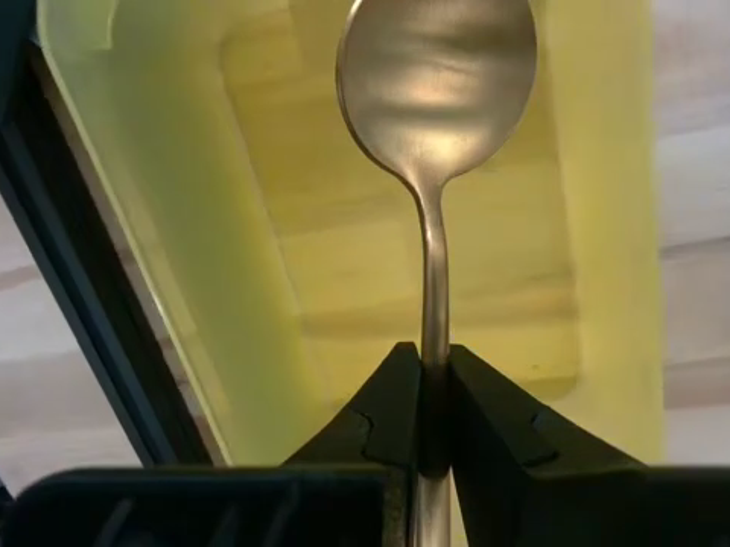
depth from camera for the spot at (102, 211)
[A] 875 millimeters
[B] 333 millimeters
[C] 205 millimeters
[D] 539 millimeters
C
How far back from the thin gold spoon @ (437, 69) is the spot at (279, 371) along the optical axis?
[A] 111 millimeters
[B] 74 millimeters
A
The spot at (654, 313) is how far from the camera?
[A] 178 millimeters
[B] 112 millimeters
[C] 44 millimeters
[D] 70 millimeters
A
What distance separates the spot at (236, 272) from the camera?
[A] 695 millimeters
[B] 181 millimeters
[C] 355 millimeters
B
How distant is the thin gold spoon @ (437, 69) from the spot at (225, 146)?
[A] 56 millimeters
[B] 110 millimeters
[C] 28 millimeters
B
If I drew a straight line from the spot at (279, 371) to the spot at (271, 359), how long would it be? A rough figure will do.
7 millimeters
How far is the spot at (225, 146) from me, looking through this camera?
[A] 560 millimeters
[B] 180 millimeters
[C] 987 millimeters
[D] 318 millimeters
B
